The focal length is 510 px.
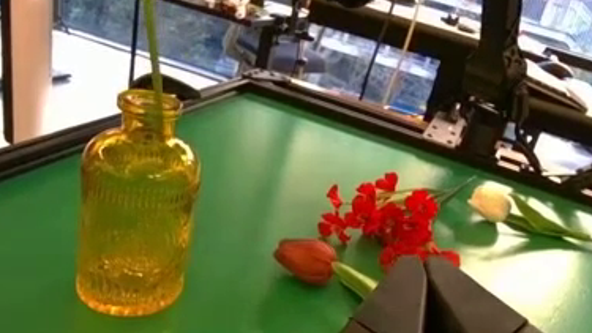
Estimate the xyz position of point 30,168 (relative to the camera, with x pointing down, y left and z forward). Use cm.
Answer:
(0.2, 22.5, 47.5)

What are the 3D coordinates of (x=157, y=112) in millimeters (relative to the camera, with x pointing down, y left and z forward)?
(-29, 74, 294)

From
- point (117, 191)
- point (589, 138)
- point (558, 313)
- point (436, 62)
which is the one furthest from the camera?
point (436, 62)

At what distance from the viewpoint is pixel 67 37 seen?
3932 millimetres

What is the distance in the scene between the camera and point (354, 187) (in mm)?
578

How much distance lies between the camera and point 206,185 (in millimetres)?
512

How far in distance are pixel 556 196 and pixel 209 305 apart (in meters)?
0.55

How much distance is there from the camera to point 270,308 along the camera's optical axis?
36.2 centimetres

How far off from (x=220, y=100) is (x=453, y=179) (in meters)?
0.35

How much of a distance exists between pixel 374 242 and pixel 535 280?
0.540 ft

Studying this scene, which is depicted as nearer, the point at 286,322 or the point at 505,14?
the point at 286,322

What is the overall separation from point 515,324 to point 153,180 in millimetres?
254

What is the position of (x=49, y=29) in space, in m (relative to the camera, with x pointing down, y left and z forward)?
(-0.539, 0.959, 2.193)

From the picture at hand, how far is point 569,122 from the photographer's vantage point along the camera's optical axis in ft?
3.17

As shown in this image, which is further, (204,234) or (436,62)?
(436,62)

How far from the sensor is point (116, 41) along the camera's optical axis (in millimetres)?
3672

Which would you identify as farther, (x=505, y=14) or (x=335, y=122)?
(x=335, y=122)

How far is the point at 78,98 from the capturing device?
3111 mm

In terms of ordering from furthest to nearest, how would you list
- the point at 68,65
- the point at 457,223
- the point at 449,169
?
the point at 68,65 > the point at 449,169 > the point at 457,223

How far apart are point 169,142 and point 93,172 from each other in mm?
43

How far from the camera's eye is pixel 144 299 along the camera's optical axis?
1.055 feet

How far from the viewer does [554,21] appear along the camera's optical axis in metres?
3.03
